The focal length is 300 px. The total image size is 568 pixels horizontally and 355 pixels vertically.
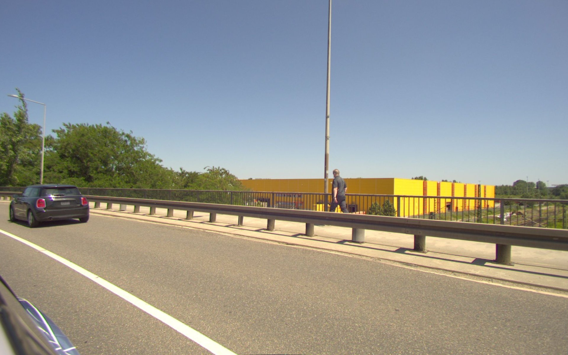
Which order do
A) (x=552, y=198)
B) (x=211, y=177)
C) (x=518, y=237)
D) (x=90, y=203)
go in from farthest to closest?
(x=211, y=177) → (x=90, y=203) → (x=552, y=198) → (x=518, y=237)

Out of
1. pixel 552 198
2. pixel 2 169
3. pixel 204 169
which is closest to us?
pixel 552 198

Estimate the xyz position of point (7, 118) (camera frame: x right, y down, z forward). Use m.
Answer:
(-28.16, -5.85, 30.55)

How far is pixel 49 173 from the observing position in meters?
27.2

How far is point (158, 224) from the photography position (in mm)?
10015

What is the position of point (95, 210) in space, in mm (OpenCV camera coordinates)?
(-6278, 1127, 10057)

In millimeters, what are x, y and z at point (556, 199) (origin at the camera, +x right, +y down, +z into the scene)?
(6100, 494, 6513)

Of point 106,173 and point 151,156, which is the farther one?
point 151,156

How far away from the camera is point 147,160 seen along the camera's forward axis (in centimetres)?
3532

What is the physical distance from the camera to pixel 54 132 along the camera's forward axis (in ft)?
125

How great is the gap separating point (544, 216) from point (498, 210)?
0.86 meters

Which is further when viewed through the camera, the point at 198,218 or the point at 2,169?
the point at 2,169

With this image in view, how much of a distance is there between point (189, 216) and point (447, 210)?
9287 mm

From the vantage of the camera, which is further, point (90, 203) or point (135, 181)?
point (135, 181)

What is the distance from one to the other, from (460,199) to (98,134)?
3494 cm

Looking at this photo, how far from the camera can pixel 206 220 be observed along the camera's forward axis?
1054 cm

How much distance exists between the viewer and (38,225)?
918 centimetres

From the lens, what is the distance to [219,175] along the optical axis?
52015mm

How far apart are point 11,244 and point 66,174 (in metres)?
25.8

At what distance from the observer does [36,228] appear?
9.57 meters

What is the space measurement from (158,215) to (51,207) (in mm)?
3849

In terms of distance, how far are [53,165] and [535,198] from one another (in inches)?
1431

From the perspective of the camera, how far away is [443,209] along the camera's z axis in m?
8.03
